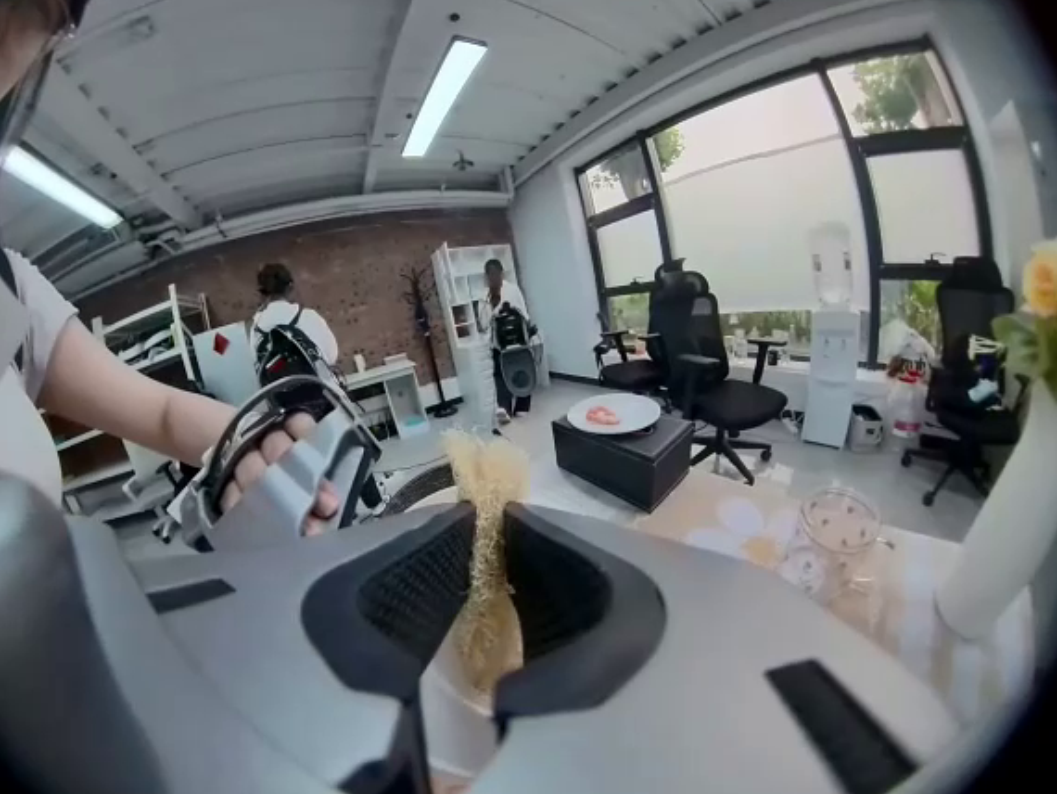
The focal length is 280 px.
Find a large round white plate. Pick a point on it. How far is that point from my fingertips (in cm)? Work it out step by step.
Where the fingertips would meet: at (475, 498), depth ≈ 10.7 cm
Large round white plate: at (638, 412), depth ≈ 42.5 cm
Ahead = object depth - fingertip depth = 42.5 - 10.7 = 31.8 cm
Right of the fingertips ≈ 24.7 cm
Down from the fingertips ≈ 2.2 cm
Distance = √(ahead² + right² + down²) = √(31.8² + 24.7² + 2.2²) = 40.3 cm
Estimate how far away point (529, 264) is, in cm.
360.7
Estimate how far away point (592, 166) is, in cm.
266.8
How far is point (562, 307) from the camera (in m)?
3.331
